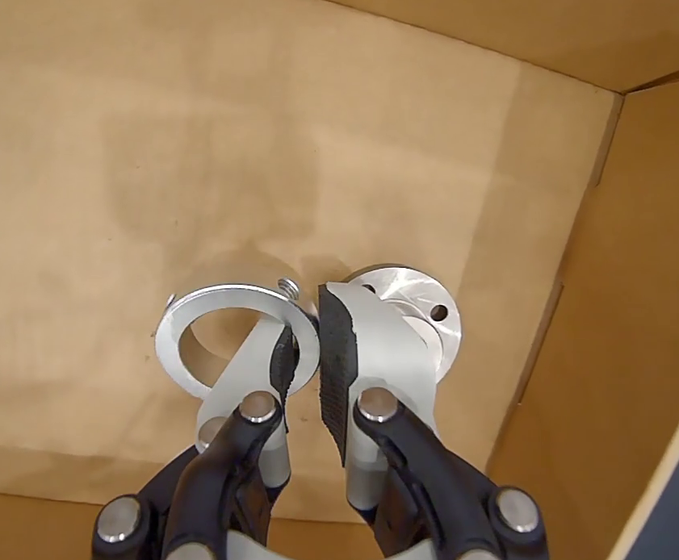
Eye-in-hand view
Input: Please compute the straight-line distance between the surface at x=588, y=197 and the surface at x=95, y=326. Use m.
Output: About 0.192 m, straight-line.
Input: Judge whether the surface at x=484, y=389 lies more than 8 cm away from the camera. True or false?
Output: True.
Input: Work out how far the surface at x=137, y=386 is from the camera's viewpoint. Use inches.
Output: Roughly 5.8 in.
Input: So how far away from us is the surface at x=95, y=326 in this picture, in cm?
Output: Roughly 14.0 cm from the viewpoint.
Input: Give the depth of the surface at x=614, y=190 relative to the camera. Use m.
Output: Maybe 0.136 m.
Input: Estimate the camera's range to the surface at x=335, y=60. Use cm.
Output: 13.1 cm, roughly.
